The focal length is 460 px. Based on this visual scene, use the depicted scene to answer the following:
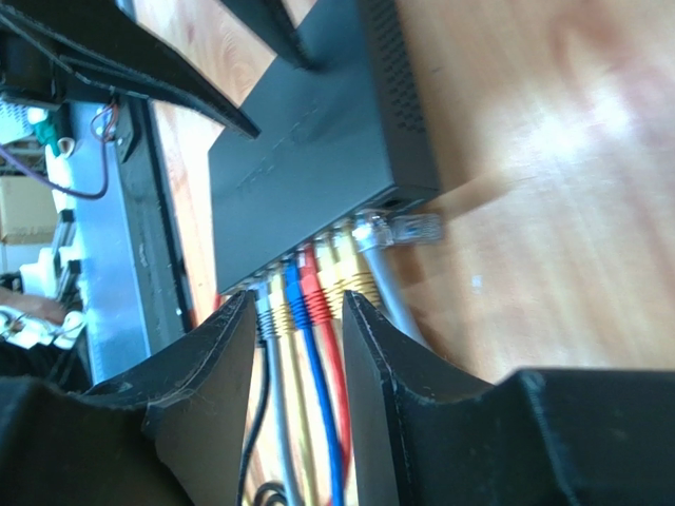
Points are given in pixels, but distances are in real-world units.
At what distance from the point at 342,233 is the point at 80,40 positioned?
0.374 ft

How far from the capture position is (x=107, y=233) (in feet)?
2.181

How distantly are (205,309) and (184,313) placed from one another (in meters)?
0.060

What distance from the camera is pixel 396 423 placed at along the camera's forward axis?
63 mm

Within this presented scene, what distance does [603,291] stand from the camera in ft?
0.470

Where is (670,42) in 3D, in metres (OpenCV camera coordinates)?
(0.087, -0.055, 0.126)

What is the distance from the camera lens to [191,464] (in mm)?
64

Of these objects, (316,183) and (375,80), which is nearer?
(375,80)

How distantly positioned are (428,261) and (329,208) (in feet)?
0.155

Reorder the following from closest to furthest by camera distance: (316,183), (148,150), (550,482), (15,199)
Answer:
(550,482) < (316,183) < (148,150) < (15,199)

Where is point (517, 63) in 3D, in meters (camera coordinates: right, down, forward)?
(0.060, -0.064, 0.158)

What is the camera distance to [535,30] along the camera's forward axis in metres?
0.152

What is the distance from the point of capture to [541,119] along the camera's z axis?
0.153m

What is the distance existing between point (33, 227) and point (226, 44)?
13.518 ft

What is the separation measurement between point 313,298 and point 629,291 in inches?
4.63

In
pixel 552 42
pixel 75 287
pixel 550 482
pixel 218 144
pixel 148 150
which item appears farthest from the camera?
pixel 75 287

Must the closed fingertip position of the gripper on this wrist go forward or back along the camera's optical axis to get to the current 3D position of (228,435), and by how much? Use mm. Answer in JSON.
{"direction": "back", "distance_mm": 55}

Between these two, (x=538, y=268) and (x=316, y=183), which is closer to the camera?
(x=538, y=268)

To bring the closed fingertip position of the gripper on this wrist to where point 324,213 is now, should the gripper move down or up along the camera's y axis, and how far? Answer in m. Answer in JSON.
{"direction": "up", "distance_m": 0.033}

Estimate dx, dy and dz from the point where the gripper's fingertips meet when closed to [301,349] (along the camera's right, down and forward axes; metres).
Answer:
(-0.005, 0.032, 0.079)

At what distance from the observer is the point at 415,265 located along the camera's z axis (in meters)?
0.200

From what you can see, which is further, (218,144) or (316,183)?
(218,144)

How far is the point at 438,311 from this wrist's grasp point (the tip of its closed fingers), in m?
0.070

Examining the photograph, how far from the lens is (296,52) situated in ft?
0.617

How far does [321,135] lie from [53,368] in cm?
96.9

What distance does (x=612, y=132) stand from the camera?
13.8 centimetres

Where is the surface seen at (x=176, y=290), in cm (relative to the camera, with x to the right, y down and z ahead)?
(-16.3, 3.8, 44.6)
